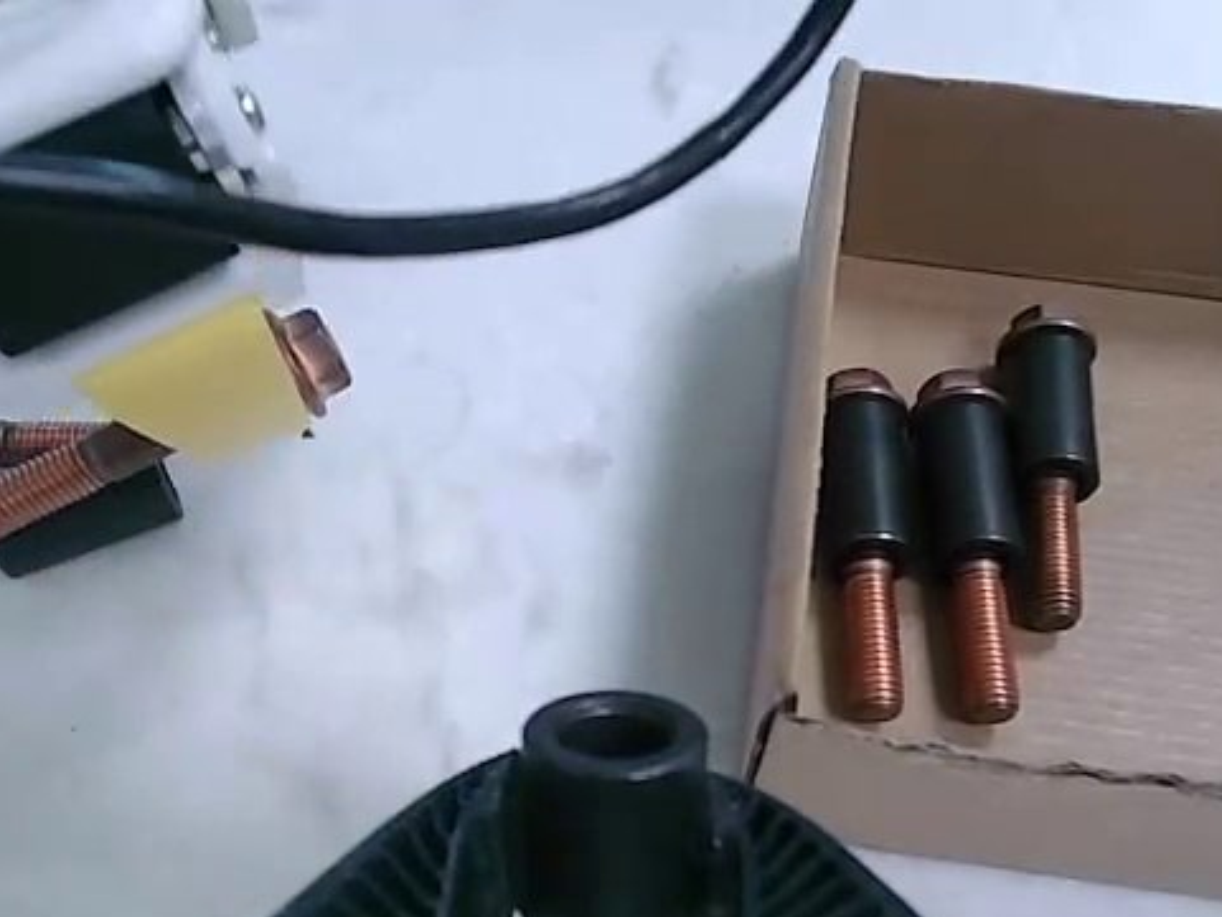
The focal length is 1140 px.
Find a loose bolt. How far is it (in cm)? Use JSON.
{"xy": [19, 494], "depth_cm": 20.8}
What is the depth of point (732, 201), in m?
0.289
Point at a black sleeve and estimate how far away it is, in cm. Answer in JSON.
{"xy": [616, 862], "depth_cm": 11.7}
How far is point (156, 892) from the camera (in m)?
0.195
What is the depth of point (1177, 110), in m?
0.231
